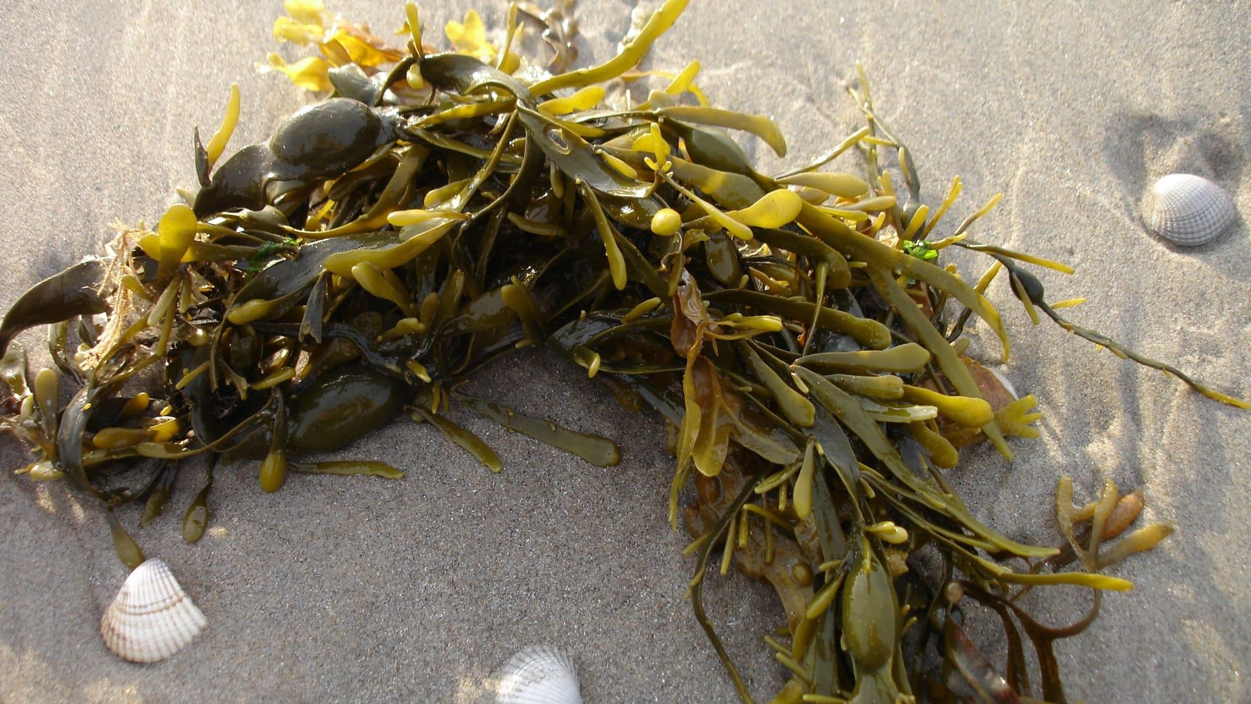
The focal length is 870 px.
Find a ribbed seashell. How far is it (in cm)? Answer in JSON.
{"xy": [150, 615], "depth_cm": 27.1}
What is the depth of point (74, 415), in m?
0.291
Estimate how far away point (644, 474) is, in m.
0.302
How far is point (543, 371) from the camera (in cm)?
31.7
